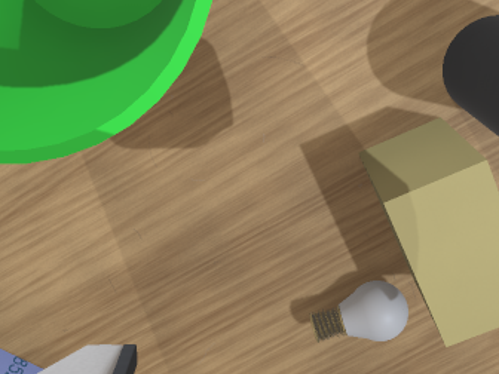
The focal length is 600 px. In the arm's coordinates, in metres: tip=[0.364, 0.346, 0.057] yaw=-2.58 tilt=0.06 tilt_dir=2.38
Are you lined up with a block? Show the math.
Block: at (452, 230)
Spot straight below the gripper: (285, 146)
Error right in the picture ≈ 0.048 m
Error up in the picture ≈ -0.012 m
Picture right, in the arm's axes = (cos(yaw), sin(yaw)) = (cos(-2.58), sin(-2.58)) = (-0.846, -0.533)
Picture up, in the arm's axes = (-sin(yaw), cos(yaw)) = (0.533, -0.846)
Move = error right · picture right + error up · picture up = 0.048 · (-0.846, -0.533) + (-0.012) · (0.533, -0.846) = (-0.047, -0.015) m
Target = tip + move = (0.364, 0.346) + (-0.047, -0.015) = (0.317, 0.331) m
Length of the move = √((-0.047)² + (-0.015)²) = 0.049 m
Lined up (within 0.02 m)? 0.049 ≥ 0.02, so no
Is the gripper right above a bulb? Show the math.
Bulb: at (364, 313)
Spot straight below the gripper: (285, 146)
Error right in the picture ≈ 0.028 m
Error up in the picture ≈ -0.059 m
Picture right, in the arm's axes = (cos(yaw), sin(yaw)) = (cos(-2.58), sin(-2.58)) = (-0.846, -0.533)
Picture up, in the arm's axes = (-sin(yaw), cos(yaw)) = (0.533, -0.846)
Move = error right · picture right + error up · picture up = 0.028 · (-0.846, -0.533) + (-0.059) · (0.533, -0.846) = (-0.055, 0.035) m
Target = tip + move = (0.364, 0.346) + (-0.055, 0.035) = (0.309, 0.381) m
Length of the move = √((-0.055)² + 0.035²) = 0.065 m
Lined up (within 0.02 m)? 0.065 ≥ 0.02, so no
